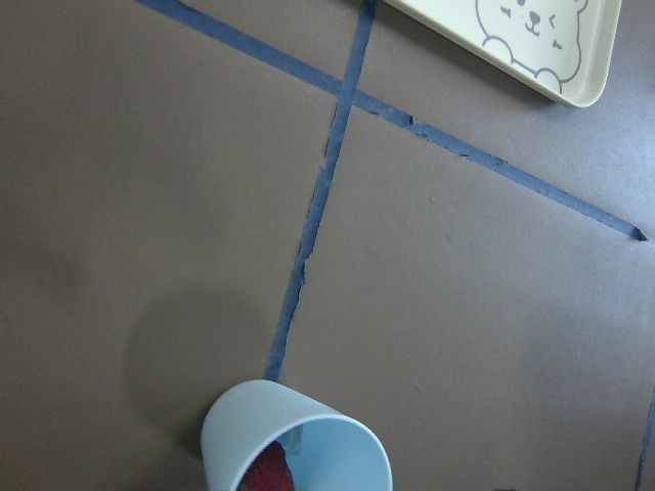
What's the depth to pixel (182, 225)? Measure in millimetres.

Looks like 244 mm.

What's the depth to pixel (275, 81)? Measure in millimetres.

Looks like 262 mm.

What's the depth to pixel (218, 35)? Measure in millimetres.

Looks like 246 mm.

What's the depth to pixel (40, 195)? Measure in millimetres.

Looks like 215 mm.

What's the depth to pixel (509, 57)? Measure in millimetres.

Looks like 338 mm.

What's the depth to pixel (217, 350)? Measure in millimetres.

Looks like 255 mm.

